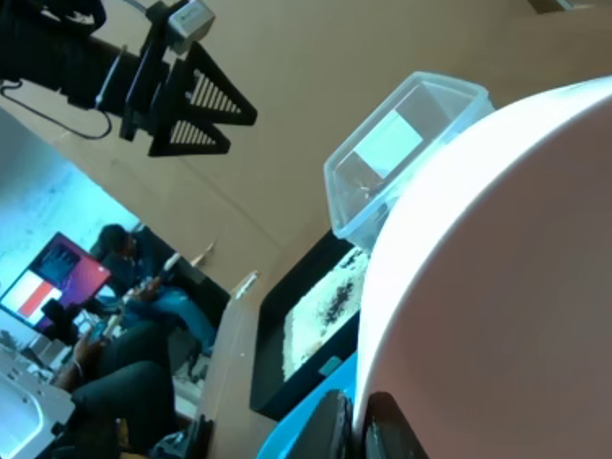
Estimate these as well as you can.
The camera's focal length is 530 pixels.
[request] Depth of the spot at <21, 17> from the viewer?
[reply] about 16.9in
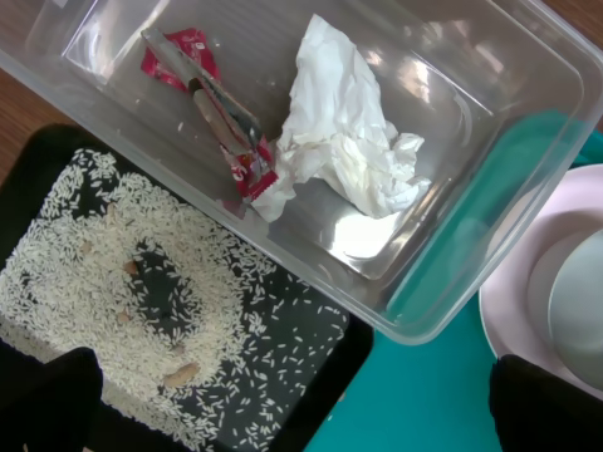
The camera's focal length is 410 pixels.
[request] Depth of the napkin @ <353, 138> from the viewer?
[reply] about 10.4in
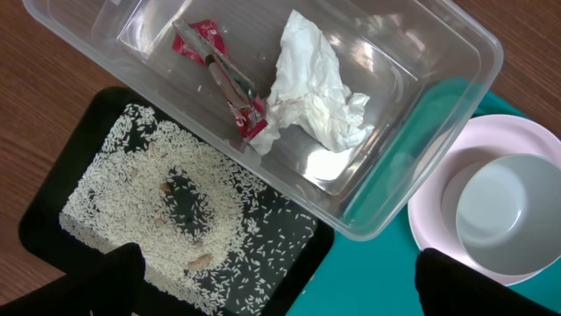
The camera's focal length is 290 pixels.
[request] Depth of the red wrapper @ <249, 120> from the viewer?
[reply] about 10.8in
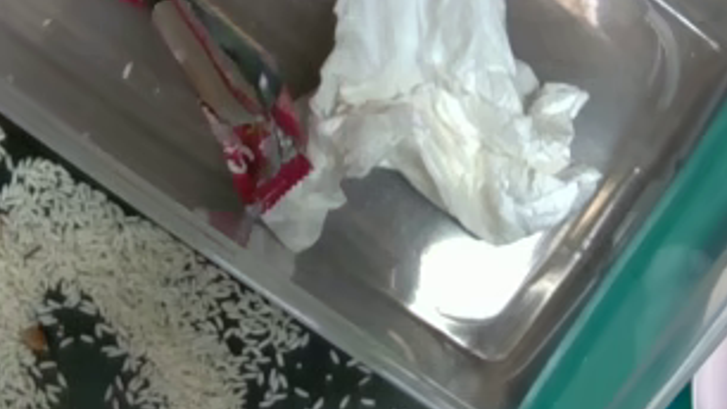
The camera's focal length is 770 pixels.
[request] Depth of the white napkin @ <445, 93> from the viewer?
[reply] about 10.5in
